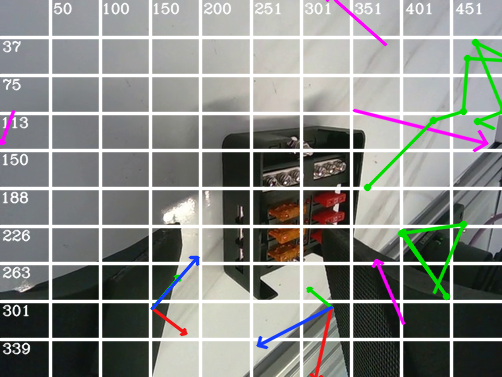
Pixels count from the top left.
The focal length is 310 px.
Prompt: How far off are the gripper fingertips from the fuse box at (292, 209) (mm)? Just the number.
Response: 28

